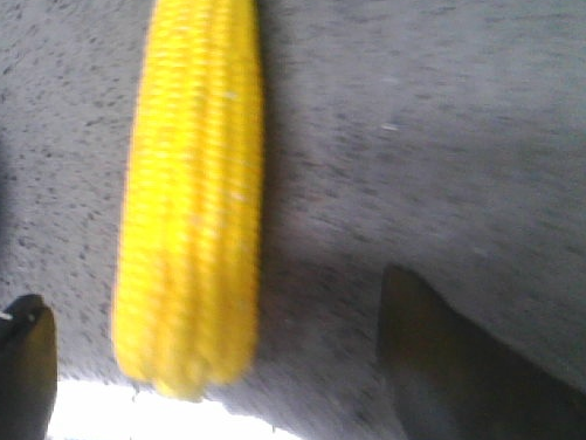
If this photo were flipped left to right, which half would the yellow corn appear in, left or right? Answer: right
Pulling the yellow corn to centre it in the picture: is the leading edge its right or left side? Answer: right
